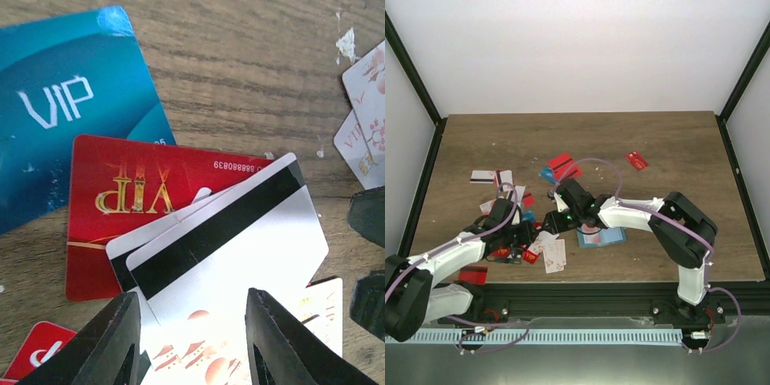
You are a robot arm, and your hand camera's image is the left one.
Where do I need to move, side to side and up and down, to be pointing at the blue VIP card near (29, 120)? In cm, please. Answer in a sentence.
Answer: Centering the claw on the blue VIP card near (29, 120) means moving it 4.9 cm left and 5.2 cm up.
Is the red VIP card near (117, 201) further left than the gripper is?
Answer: yes
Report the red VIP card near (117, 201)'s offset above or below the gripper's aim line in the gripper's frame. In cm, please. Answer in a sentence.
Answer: In the wrist view, the vertical jog that puts the tool tip in line with the red VIP card near (117, 201) is 2.5 cm up.
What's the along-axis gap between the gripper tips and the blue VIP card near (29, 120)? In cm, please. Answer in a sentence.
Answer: The fingertips would draw even with the blue VIP card near (29, 120) after a forward move of 2.2 cm.
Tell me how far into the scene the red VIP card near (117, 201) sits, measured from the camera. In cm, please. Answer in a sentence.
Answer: The estimated depth of the red VIP card near (117, 201) from the camera is 10.6 cm.
